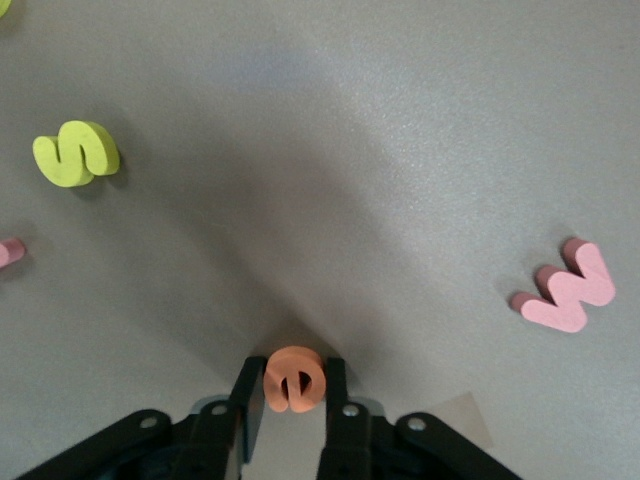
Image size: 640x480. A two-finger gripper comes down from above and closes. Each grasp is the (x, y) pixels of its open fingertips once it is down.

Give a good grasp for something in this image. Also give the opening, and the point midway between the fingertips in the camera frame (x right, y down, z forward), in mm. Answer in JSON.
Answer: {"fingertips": [[56, 100], [112, 207]], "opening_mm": 40, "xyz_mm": [-84, -31, 136]}

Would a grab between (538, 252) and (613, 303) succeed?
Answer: Yes

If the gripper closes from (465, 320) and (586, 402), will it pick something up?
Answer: No

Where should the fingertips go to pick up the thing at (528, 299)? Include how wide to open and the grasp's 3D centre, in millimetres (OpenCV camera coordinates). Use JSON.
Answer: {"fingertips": [[523, 257], [603, 325]], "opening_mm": 45, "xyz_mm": [94, 20, 149]}

